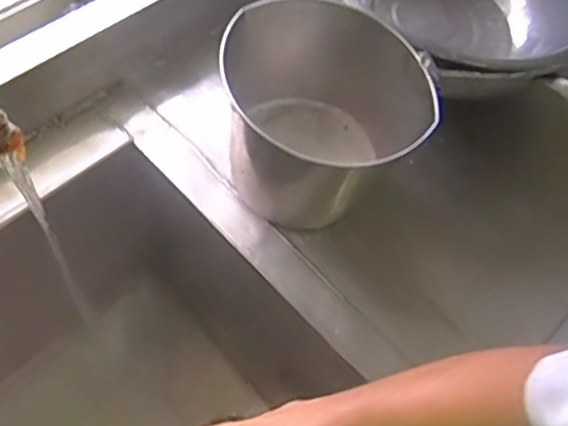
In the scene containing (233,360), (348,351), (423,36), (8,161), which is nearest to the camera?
(8,161)

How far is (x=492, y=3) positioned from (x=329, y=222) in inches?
18.39

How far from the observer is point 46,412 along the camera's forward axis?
979mm

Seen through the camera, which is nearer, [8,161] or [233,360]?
[8,161]

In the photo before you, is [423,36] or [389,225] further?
[423,36]

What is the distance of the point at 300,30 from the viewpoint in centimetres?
68.4

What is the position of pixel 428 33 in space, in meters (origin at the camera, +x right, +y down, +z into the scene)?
(0.209, -0.261, 0.909)

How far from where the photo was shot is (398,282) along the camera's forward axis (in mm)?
742

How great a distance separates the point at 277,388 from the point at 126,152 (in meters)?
0.443

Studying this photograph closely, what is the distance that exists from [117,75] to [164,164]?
16.4 cm

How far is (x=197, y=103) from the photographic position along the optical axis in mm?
824

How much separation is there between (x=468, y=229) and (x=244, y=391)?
428 mm

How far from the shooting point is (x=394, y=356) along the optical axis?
0.706m

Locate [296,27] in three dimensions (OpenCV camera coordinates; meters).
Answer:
(0.013, -0.204, 0.681)

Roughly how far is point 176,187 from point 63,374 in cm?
40.8

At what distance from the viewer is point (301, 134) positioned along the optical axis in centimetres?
79.5

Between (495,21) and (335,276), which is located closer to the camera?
(335,276)

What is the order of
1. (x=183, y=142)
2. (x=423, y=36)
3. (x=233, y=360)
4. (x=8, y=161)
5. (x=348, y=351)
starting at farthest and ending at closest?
(x=233, y=360) > (x=423, y=36) > (x=183, y=142) > (x=348, y=351) > (x=8, y=161)

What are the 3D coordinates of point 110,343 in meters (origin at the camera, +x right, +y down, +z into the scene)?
(-0.276, 0.204, 1.010)

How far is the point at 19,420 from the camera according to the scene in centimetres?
96.9

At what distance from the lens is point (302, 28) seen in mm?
682

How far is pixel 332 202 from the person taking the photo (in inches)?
29.53

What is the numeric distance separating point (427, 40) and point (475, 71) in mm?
205
